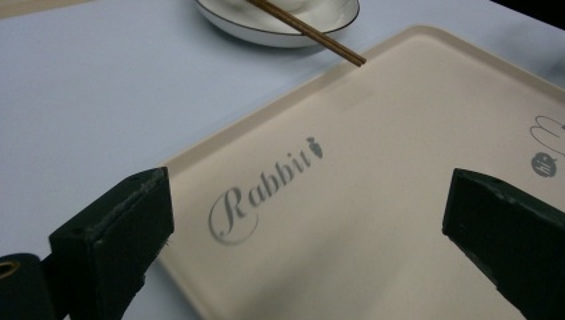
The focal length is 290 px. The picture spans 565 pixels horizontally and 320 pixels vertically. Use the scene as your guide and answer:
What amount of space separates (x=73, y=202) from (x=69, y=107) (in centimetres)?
8.6

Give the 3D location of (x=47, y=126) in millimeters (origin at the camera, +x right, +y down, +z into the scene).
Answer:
(-169, -25, 205)

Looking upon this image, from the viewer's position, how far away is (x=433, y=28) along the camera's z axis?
1.134ft

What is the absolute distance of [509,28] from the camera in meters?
0.399

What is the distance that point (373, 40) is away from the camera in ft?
1.095

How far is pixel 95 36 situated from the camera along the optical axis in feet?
0.894

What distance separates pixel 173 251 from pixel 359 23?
0.331 metres

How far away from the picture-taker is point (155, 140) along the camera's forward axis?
20.9cm

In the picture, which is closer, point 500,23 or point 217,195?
point 217,195

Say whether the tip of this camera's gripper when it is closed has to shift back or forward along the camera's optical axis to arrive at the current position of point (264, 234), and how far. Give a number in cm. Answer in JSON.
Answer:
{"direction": "forward", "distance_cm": 6.0}

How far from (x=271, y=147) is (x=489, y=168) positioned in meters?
0.175

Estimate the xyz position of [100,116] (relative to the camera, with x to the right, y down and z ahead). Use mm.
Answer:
(-137, -33, 216)

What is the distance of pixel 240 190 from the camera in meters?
0.190

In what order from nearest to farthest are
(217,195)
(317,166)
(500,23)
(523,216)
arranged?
(523,216) < (217,195) < (317,166) < (500,23)

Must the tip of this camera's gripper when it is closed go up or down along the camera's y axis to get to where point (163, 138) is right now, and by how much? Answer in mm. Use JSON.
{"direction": "up", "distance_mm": 24}

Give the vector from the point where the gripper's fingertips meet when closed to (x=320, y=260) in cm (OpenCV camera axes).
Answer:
(1.2, 5.1, 5.5)

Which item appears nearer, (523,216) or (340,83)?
(523,216)

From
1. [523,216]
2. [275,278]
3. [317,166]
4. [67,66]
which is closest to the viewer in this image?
[523,216]

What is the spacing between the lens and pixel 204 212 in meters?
0.178

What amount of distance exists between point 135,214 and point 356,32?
1.113ft

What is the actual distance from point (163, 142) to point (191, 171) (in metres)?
0.036

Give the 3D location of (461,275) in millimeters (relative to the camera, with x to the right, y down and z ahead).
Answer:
(108, 69, 173)

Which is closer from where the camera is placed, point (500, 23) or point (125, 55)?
point (125, 55)

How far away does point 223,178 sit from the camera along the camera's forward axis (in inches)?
7.65

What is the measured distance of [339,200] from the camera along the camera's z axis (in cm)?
19.5

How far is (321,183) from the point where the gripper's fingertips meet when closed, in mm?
90

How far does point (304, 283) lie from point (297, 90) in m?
0.150
